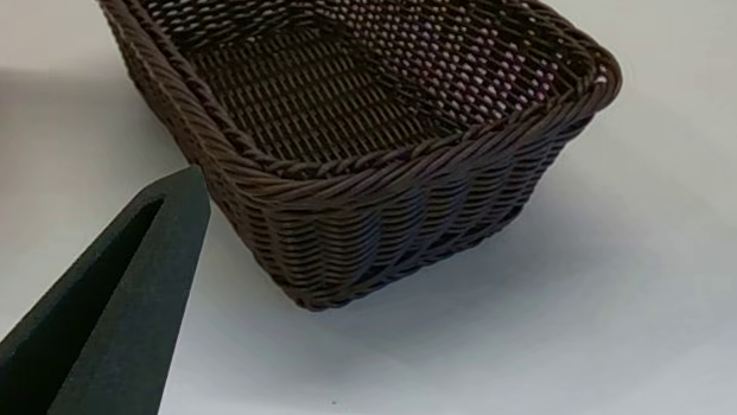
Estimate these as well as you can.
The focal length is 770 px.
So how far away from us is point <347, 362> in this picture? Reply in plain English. Approximately 15.7 inches.
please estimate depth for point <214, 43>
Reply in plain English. About 24.0 inches.
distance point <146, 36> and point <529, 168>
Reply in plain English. The distance is about 8.9 inches.
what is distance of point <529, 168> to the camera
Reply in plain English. The depth is 16.7 inches.
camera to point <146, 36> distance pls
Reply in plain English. Looks like 17.3 inches.
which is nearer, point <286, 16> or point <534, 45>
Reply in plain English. It's point <534, 45>.
